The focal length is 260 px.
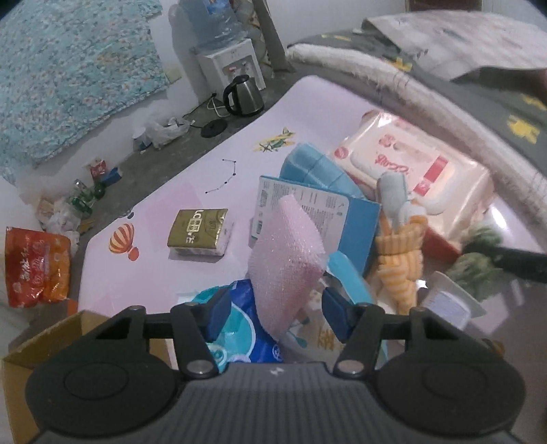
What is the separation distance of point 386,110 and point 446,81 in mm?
126

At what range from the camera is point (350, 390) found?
0.052 m

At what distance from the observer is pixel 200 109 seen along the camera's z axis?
146.0cm

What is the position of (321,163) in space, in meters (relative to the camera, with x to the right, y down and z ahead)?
(0.045, -0.071, 0.244)

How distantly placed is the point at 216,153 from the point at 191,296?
236mm

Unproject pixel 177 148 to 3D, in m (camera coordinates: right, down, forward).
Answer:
(-0.547, -0.482, 1.289)

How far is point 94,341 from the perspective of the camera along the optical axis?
0.203ft

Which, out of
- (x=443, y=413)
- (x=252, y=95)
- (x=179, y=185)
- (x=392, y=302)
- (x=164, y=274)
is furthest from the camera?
(x=252, y=95)

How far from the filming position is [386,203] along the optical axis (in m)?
0.206

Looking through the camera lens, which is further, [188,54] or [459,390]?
[188,54]

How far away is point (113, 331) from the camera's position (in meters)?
0.072

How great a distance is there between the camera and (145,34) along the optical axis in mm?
1026

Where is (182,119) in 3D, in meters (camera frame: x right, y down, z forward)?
(-0.590, -0.736, 1.419)

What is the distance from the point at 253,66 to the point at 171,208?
132.5cm

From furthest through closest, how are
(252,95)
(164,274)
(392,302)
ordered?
(252,95)
(164,274)
(392,302)

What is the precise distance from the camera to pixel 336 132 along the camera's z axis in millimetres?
338

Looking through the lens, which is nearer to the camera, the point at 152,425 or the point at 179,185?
the point at 152,425

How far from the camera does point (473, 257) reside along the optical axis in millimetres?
172

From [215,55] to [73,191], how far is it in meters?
1.286

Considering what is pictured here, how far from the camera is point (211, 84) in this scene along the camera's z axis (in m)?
1.360

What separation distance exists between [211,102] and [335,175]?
1.521 metres

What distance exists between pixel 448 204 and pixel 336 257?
0.123 m
